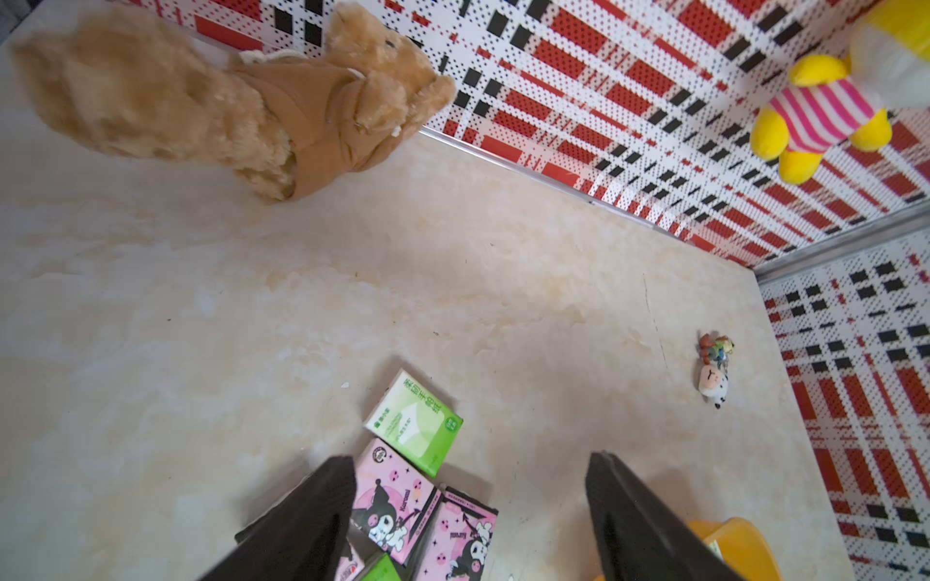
How long is the green pack located at column 415, row 422, measured along its longest visible side? Tell me briefly.

The length of the green pack located at column 415, row 422 is about 0.072 m.

Estimate the camera's range to the green pack located at column 415, row 422. Tell me briefly.

The camera is separated from the green pack located at column 415, row 422 by 0.282 m.

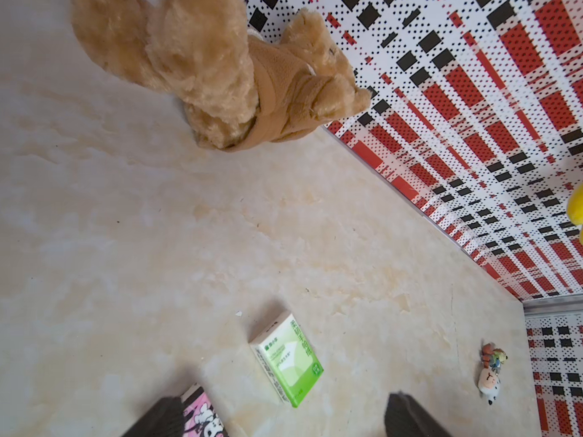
Estimate the camera's range to the green pack located at column 287, row 356. Tell me briefly.

The camera is separated from the green pack located at column 287, row 356 by 0.290 m.

